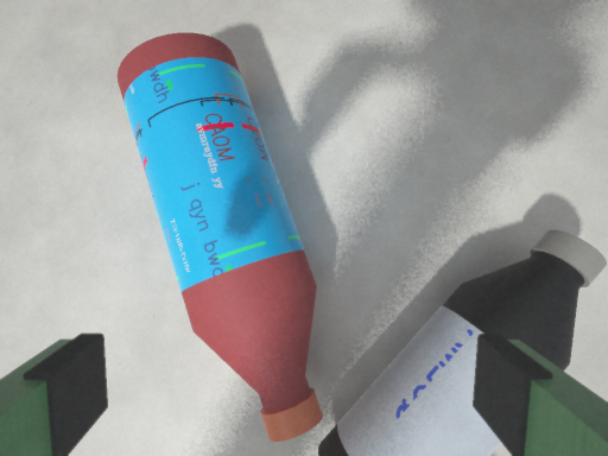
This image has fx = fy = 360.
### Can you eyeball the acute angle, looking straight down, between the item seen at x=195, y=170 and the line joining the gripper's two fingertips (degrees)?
roughly 70 deg

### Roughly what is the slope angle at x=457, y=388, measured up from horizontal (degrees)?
roughly 19 deg

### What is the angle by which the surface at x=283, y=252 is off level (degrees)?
roughly 51 deg

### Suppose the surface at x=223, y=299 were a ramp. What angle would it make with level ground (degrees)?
roughly 8 deg

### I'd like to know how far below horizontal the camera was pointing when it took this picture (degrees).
roughly 81 deg

